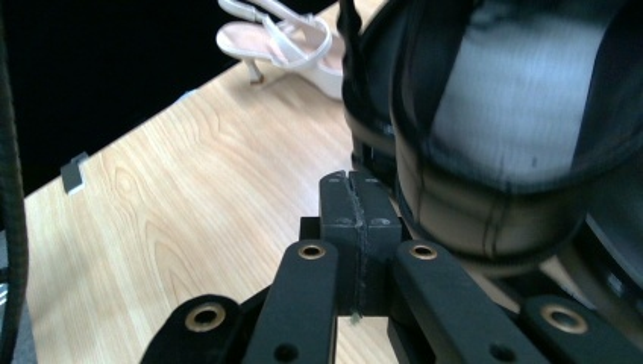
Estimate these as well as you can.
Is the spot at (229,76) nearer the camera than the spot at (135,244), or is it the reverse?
spot at (135,244)
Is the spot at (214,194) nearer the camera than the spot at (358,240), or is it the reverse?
spot at (358,240)
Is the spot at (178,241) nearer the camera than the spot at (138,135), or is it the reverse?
spot at (178,241)
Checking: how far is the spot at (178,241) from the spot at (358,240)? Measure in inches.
10.9
